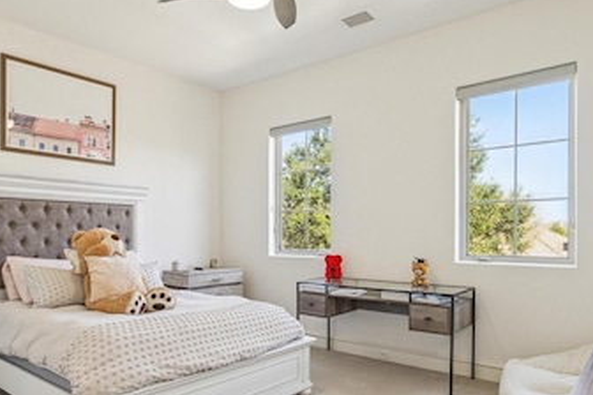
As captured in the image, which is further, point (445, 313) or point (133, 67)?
point (133, 67)

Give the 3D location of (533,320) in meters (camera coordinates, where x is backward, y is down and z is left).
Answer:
(-3.33, 0.90, -1.68)

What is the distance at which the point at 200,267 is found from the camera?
495 cm

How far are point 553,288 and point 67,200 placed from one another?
3.82m

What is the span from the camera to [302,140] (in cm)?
479

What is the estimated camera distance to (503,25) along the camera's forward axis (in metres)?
3.66

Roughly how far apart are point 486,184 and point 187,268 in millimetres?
2975

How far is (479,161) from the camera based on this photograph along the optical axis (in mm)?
3777

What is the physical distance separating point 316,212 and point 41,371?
292 cm

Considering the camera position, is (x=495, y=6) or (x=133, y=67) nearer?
(x=495, y=6)

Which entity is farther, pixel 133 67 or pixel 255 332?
pixel 133 67

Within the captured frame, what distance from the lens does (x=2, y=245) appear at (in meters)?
3.24

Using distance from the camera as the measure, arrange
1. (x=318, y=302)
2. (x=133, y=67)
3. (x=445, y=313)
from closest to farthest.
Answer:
(x=445, y=313)
(x=318, y=302)
(x=133, y=67)

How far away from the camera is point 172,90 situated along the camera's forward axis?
483 cm

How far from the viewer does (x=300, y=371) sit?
2.96 metres

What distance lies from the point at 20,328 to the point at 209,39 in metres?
2.73

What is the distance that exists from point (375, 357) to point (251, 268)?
1.64m

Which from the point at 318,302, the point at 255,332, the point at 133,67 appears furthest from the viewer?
the point at 133,67

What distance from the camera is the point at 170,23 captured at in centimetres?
366

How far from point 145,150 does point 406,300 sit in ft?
9.42

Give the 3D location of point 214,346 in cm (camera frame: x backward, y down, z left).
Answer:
(-238, 83, 46)

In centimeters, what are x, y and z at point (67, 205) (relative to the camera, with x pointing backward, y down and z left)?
(-368, 8, 196)

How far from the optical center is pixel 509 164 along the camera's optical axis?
365 cm
